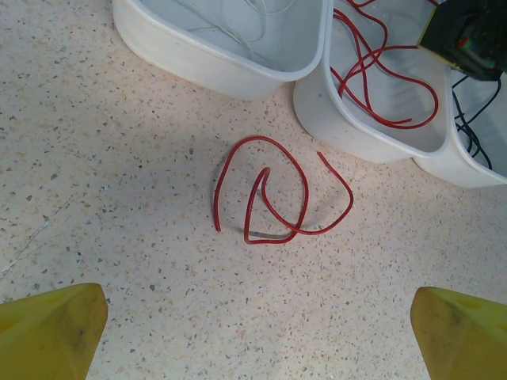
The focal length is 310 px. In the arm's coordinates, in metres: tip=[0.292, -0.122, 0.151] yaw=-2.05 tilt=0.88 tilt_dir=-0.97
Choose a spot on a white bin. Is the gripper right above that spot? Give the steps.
White bin: at (201, 55)
Where the gripper would land: (158, 286)
Offset right in the image: about 0.003 m
Offset up in the image: about 0.149 m
Image right, in the arm's axes = (cos(yaw), sin(yaw)) = (cos(-2.05), sin(-2.05)) = (-0.461, -0.887)
Image up, in the arm's axes = (-sin(yaw), cos(yaw)) = (0.887, -0.461)
Move = offset right * image right + offset up * image up = 0.003 * (-0.461, -0.887) + 0.149 * (0.887, -0.461) = (0.131, -0.071) m
Goal = tip + move = (0.292, -0.122) + (0.131, -0.071) = (0.423, -0.193) m
Length of the move = sqrt(0.131^2 + (-0.071)^2) = 0.149 m
Lined up (within 0.02 m)? 0.149 >= 0.02, so no
